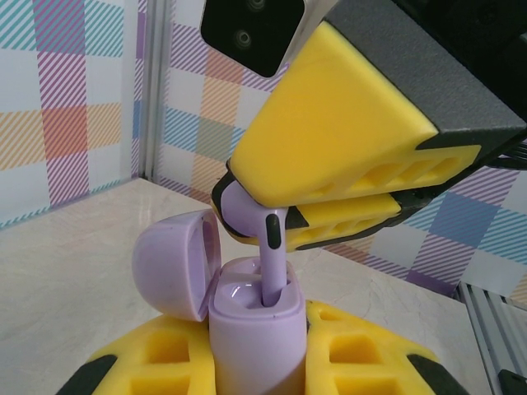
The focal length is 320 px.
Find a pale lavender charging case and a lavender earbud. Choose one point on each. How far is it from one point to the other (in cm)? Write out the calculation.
Pale lavender charging case: pixel (251, 330), depth ≈ 5.6 cm
Lavender earbud: pixel (273, 248), depth ≈ 7.3 cm
Difference in the image plane ≈ 1.3 cm
Depth difference = 7.3 − 5.6 = 1.7 cm
Straight-line distance = √(difference in the image plane² + depth difference²) = √(1.3² + 1.7²) = 2.1 cm
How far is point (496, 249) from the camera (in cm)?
58.6
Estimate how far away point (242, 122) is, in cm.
69.8
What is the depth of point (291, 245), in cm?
10.4
